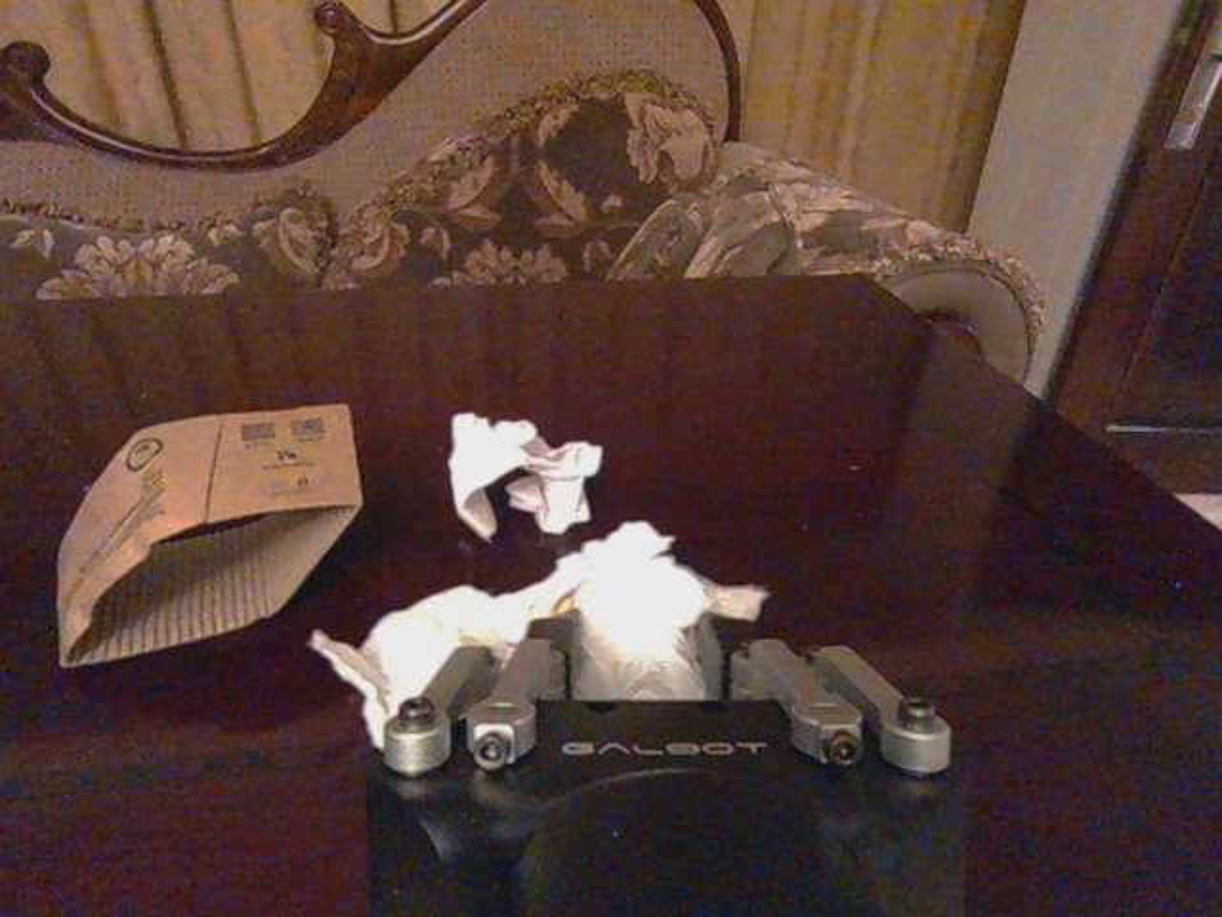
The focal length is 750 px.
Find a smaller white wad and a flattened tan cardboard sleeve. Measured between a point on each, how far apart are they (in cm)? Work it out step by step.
Smaller white wad: pixel (485, 455), depth ≈ 27.3 cm
Flattened tan cardboard sleeve: pixel (189, 514), depth ≈ 20.8 cm
Difference across the image ≈ 7.5 cm
Depth difference = 27.3 - 20.8 = 6.5 cm
Total distance = √(difference across the image² + depth difference²) = √(7.5² + 6.5²) = 9.9 cm
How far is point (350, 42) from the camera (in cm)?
143.2
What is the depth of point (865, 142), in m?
2.183
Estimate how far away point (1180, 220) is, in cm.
143.9
